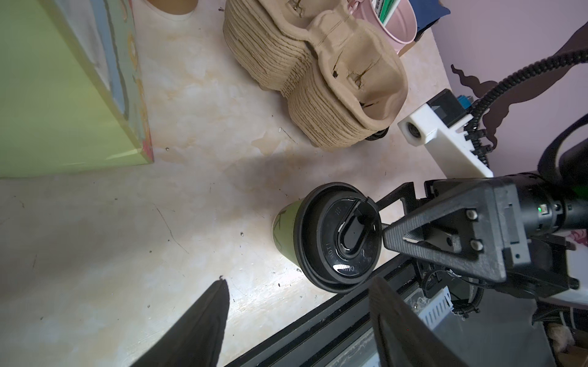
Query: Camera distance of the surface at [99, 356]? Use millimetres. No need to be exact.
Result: 181 millimetres.
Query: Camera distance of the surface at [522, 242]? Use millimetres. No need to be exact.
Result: 150 millimetres.
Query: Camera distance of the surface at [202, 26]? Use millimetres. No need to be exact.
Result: 278 millimetres.
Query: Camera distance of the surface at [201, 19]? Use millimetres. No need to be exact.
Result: 278 millimetres.
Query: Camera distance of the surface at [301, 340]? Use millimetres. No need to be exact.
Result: 258 millimetres.
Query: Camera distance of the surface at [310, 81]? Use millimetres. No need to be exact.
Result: 212 millimetres.
